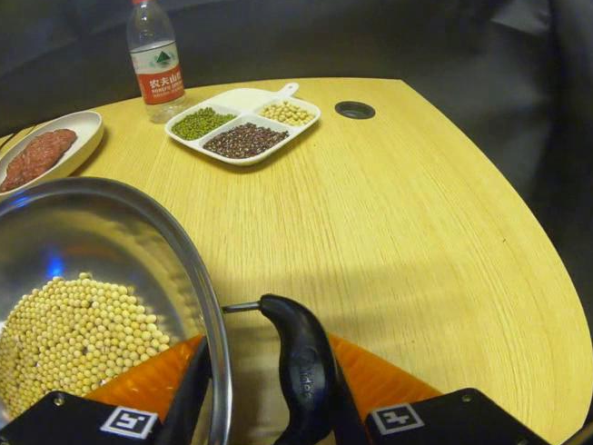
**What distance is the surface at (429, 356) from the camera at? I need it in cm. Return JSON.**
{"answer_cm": 15.3}

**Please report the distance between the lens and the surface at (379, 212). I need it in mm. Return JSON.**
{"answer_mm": 239}

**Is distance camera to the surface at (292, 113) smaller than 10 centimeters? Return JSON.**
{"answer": false}

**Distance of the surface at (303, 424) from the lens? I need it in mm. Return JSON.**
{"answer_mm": 86}

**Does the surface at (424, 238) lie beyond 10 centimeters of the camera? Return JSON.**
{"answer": true}

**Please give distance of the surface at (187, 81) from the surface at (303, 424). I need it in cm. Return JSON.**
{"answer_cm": 55.4}

